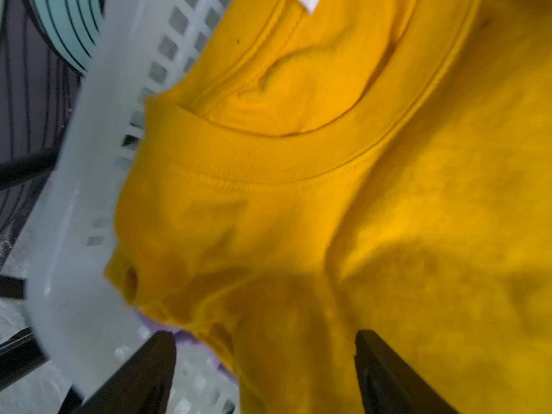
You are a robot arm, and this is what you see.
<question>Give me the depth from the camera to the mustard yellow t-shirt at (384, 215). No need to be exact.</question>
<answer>roughly 11 cm</answer>
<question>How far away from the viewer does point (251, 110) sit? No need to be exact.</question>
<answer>roughly 10 cm</answer>
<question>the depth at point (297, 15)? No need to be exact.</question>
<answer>roughly 10 cm</answer>
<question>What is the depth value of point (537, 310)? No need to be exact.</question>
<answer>roughly 9 cm</answer>
